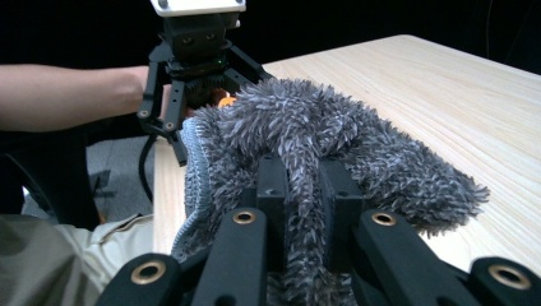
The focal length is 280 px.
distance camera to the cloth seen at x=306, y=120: 10.1cm
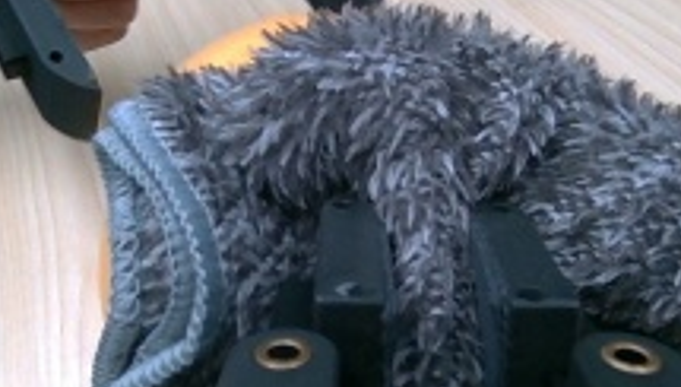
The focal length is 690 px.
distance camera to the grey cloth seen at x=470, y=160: 9.7cm
